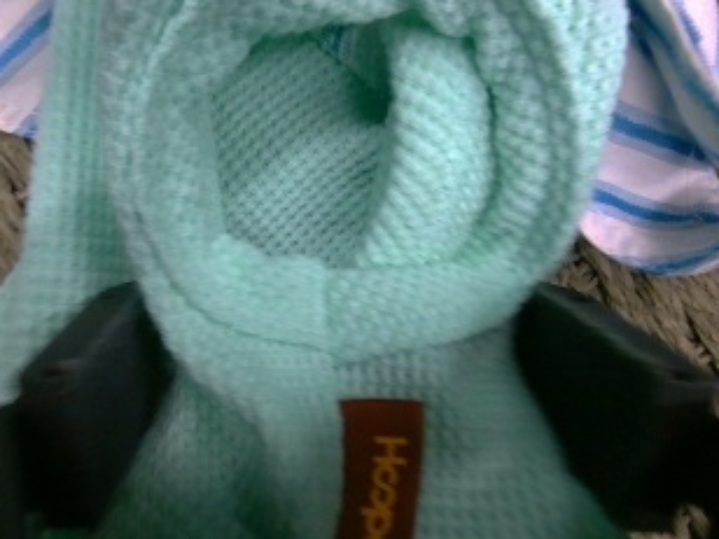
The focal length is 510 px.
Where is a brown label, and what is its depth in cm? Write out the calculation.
Position in the image: (384, 423)
Opposite edges: (345, 478), (419, 482)
Apparent span = sqrt((419 - 345)^2 + (482 - 478)^2) = 74 px
True span: about 1.1 cm
Distance = focal length * true span / apparent span = 510 * 1.1 / 74 = 7.6 cm
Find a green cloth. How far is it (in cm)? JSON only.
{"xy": [330, 199], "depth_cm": 8.9}
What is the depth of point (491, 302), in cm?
8.3
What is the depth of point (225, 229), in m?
0.09
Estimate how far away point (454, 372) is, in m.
0.08
